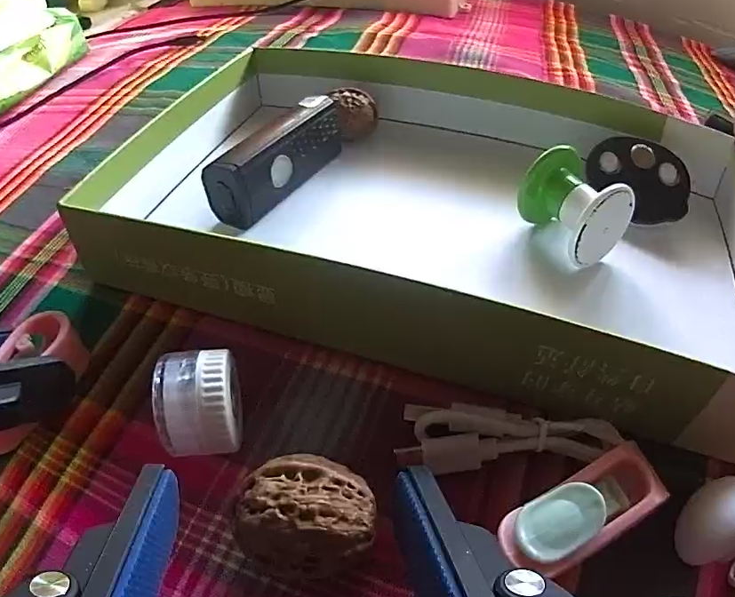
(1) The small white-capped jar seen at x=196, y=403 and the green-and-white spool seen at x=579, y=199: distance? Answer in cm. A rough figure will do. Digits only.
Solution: 14
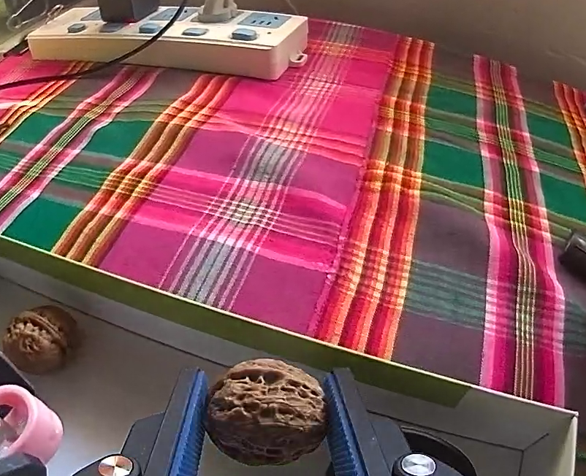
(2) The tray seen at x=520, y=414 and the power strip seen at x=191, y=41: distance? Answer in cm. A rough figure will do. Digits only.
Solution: 30
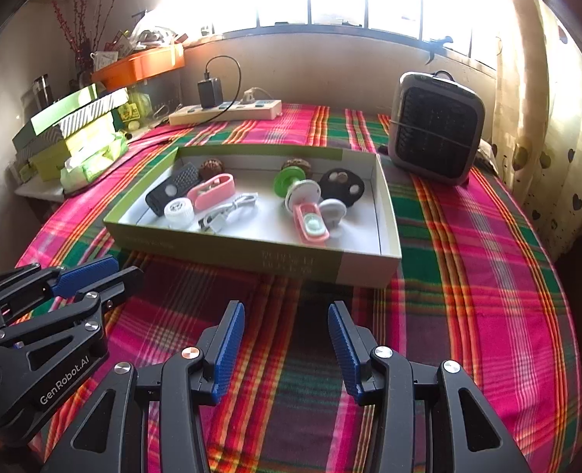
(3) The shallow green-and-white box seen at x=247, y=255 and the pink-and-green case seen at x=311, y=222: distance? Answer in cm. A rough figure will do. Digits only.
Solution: 5
